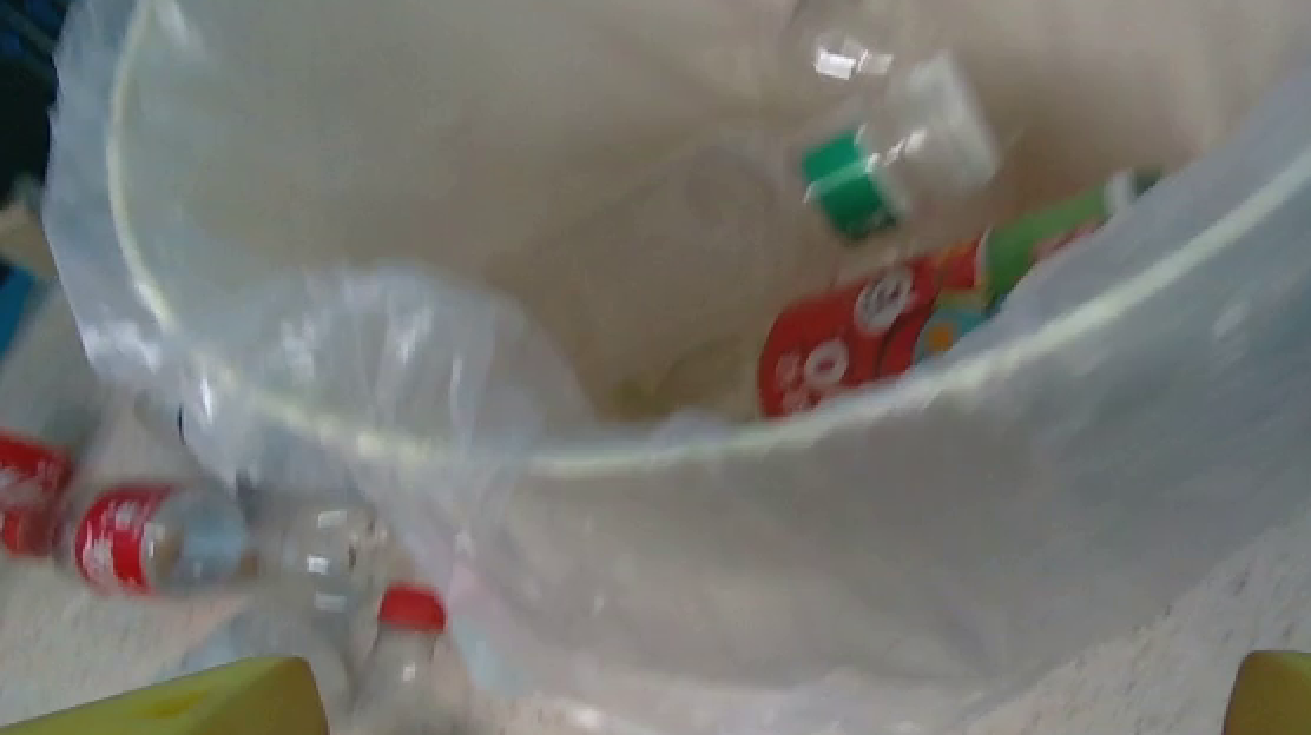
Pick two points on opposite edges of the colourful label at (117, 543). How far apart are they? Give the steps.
Physical size ~ 5.2 cm
Opposite edges: (107, 589), (131, 485)
Size in pixels = sqrt((131 - 107)**2 + (589 - 485)**2) = 107 px
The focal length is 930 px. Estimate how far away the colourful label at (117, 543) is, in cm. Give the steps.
Depth = focal length * physical size / size in pixels = 930 * 5.2 / 107 = 45.2 cm
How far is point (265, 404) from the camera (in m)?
0.129
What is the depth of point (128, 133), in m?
0.180
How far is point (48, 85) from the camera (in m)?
0.708
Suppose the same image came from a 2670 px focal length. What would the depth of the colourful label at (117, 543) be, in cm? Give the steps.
Depth = focal length * physical size / size in pixels = 2670 * 5.2 / 107 = 129.8 cm
